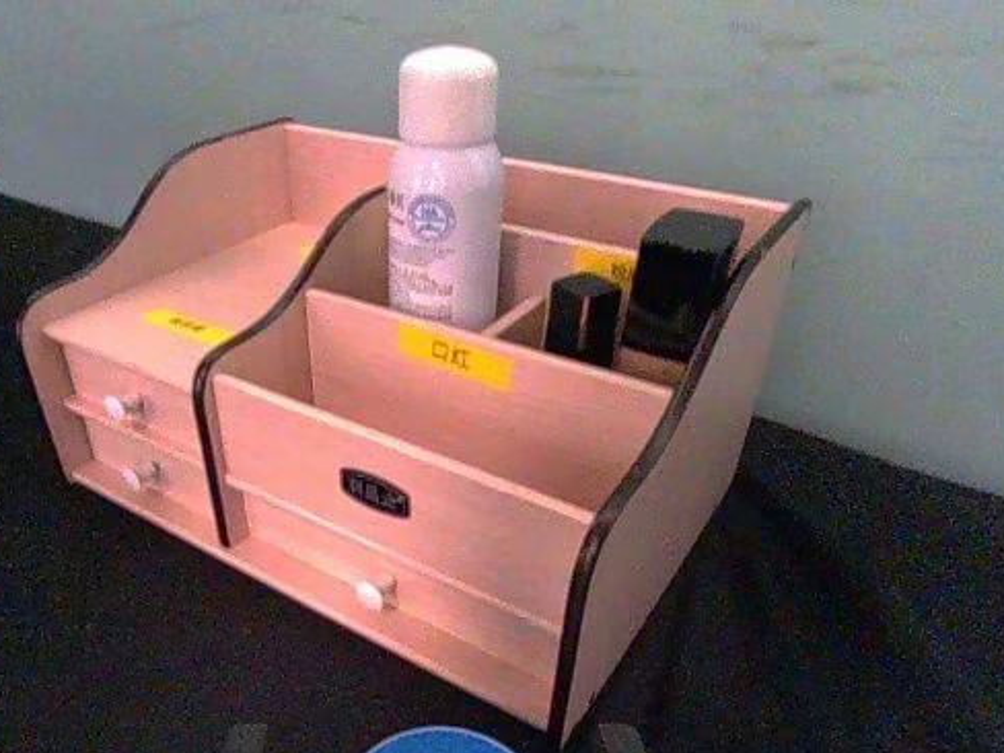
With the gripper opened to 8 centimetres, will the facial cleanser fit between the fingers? yes
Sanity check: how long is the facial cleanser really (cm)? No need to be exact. 10 centimetres
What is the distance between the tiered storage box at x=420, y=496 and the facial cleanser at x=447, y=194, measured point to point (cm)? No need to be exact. 11 centimetres
